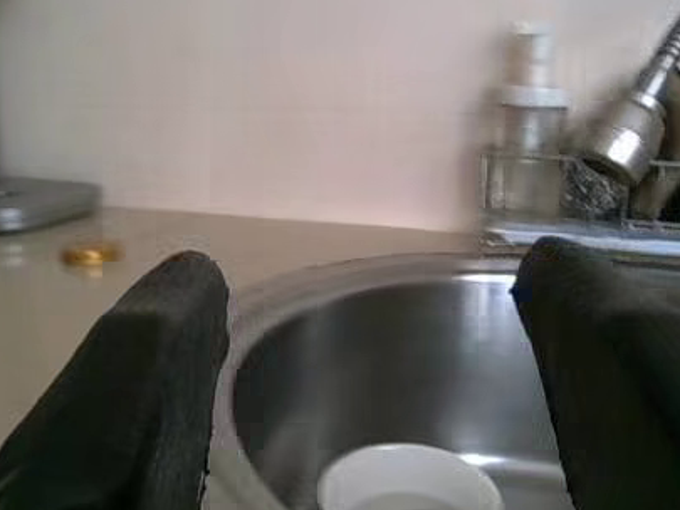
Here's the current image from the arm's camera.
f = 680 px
What's farther from the viewpoint: the spot at [576, 101] or the spot at [407, 462]?
The spot at [576, 101]
please estimate depth for the small white bowl near [408, 505]
45.7 cm
Distance of the spot at [434, 103] from the lens?
60.0 cm
camera distance: the spot at [477, 297] less than the spot at [393, 155]? (Y/N)
Y
Please determine whether the spot at [254, 388] is closer to the camera than the spot at [341, 438]. (Y/N)
Y
Compute the norm of the vector from the small white bowl near [408, 505] to the spot at [407, 462].
3.1 cm
